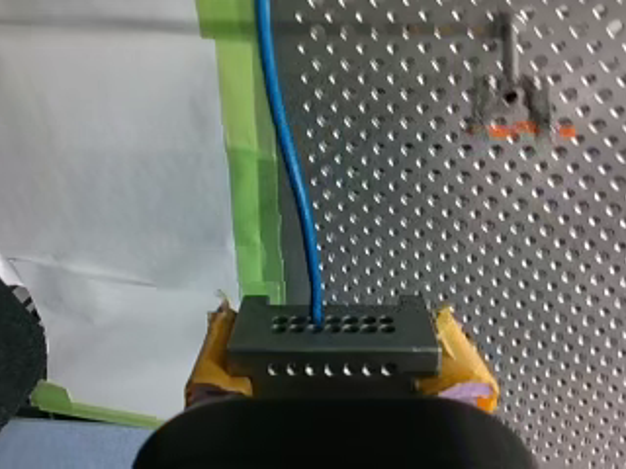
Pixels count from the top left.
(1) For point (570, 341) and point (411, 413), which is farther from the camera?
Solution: Point (570, 341).
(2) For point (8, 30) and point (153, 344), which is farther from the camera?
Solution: Point (153, 344).
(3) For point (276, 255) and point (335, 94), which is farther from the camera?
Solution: Point (276, 255).
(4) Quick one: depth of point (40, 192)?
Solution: 54.6 cm.
